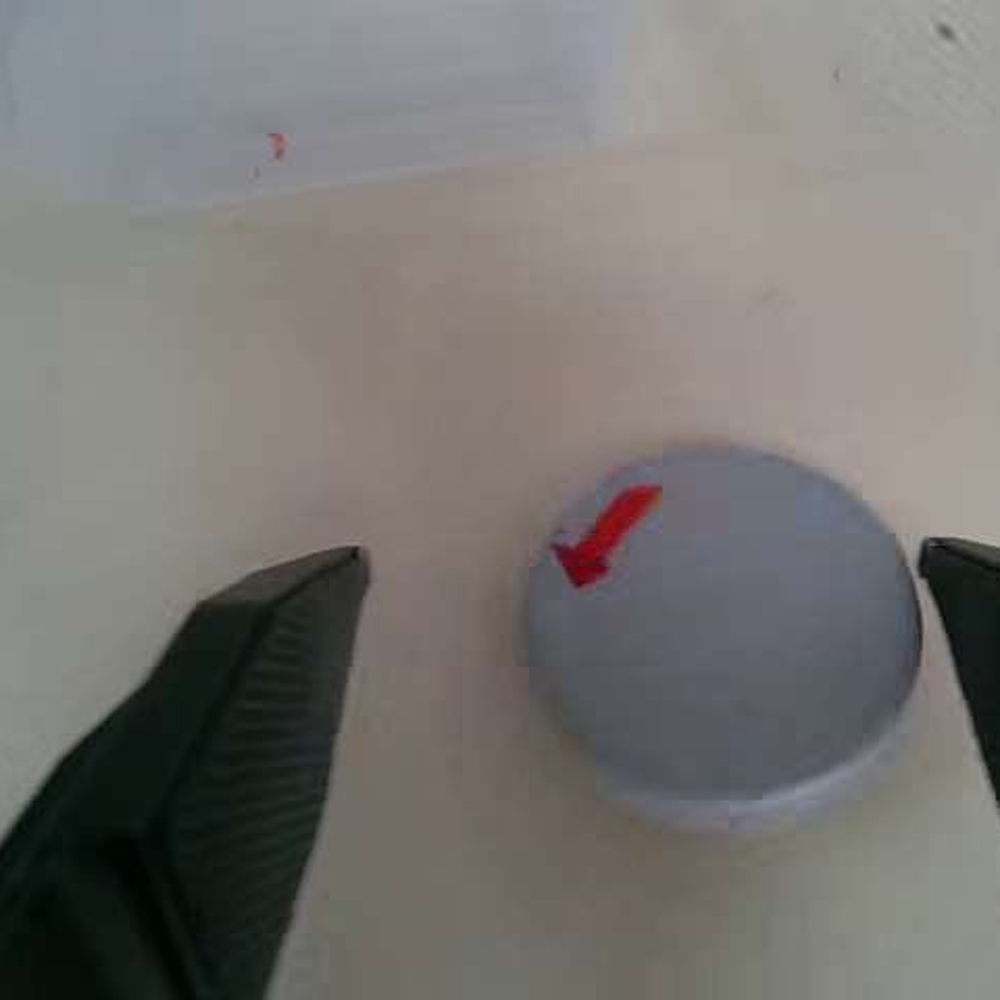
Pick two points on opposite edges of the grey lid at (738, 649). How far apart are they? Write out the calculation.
Physical size ≈ 4.9 cm
Edges: (604, 477), (845, 786)
Apparent size = √((845 − 604)² + (786 − 477)²) = 392 px
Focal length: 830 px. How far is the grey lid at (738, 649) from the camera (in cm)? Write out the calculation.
Distance = focal length × physical size / apparent size = 830 × 4.9 / 392 = 10.4 cm
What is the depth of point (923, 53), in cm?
19.4
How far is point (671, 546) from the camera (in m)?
0.103
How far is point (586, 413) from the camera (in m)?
0.142
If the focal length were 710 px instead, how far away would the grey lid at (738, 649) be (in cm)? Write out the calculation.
Distance = focal length × physical size / apparent size = 710 × 4.9 / 392 = 8.9 cm
